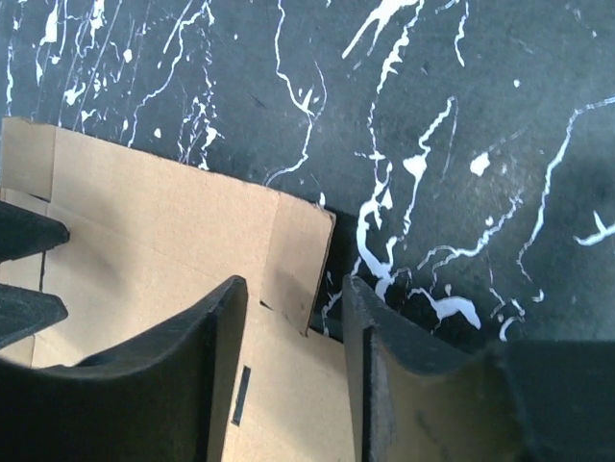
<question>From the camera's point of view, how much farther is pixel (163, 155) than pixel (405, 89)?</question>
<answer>6.5 cm</answer>
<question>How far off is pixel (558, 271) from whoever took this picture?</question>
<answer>12.2 cm</answer>
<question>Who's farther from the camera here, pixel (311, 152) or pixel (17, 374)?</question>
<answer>Pixel (311, 152)</answer>
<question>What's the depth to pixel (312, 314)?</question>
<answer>16.7 cm</answer>
